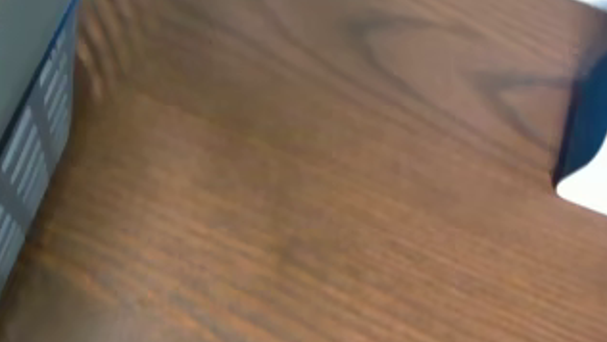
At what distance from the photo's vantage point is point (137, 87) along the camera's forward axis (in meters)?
0.438

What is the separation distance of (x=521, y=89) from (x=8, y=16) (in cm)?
43.6

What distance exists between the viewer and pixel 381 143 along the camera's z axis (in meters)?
0.473

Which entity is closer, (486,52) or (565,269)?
(565,269)

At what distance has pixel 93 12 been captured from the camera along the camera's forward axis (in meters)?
0.444

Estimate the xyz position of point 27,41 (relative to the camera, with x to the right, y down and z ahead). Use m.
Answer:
(-0.068, -0.032, 0.149)

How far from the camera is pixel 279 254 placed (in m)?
0.432

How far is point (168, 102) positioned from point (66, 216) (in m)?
0.108

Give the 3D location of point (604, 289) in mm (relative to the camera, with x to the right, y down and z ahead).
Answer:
(218, 88, 486)

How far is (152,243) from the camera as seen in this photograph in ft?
1.354

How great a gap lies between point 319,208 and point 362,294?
2.63 inches

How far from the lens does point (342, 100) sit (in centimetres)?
47.4

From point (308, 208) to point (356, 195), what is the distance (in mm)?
37

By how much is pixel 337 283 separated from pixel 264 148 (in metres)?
0.108

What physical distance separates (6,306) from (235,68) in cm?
23.0

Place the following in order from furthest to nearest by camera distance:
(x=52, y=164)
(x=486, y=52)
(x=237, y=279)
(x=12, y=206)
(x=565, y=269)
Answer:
1. (x=486, y=52)
2. (x=565, y=269)
3. (x=237, y=279)
4. (x=52, y=164)
5. (x=12, y=206)

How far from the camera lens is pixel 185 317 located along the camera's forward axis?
0.406 meters

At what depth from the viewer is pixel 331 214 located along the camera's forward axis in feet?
1.474

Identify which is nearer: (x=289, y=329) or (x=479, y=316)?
(x=289, y=329)

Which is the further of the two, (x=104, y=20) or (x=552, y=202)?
(x=552, y=202)

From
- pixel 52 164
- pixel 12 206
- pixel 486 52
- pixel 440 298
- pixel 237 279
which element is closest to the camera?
pixel 12 206

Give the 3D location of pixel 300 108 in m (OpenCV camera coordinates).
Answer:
(-0.004, -0.045, 0.464)

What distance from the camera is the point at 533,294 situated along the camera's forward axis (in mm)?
471
